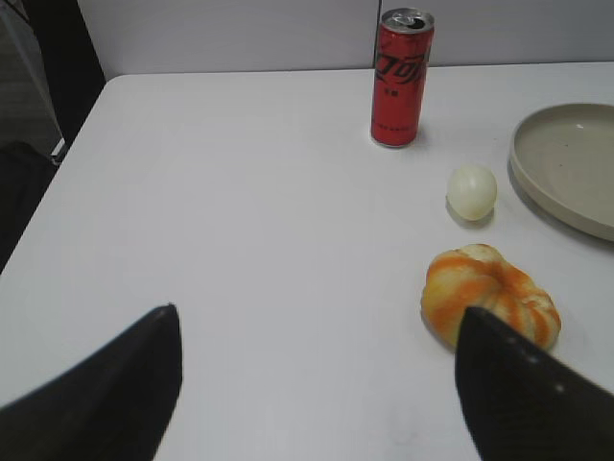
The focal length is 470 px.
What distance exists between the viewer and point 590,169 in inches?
20.58

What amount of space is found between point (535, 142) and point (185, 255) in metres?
0.414

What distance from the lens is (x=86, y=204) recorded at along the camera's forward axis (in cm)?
51.4

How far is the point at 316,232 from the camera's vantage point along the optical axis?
1.556 feet

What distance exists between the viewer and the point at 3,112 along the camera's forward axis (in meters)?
1.997

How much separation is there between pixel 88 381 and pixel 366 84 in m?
0.632

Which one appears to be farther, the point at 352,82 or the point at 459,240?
the point at 352,82

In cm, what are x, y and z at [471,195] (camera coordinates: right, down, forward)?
(15.6, -2.1, 45.4)

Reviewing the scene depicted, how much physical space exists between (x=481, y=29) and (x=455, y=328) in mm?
473

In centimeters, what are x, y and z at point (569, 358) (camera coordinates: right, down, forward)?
(20.4, 11.1, 37.4)

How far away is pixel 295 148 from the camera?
0.571m

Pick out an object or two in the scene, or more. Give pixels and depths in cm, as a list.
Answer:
- croissant [489,295]: 35.9 cm

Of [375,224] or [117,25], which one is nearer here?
[375,224]

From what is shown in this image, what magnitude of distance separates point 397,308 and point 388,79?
9.73 inches

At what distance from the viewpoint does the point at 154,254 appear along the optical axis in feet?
1.514

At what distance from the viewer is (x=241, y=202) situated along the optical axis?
0.509 meters

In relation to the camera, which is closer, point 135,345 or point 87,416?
point 87,416

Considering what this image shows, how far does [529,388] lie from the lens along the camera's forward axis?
0.276 ft
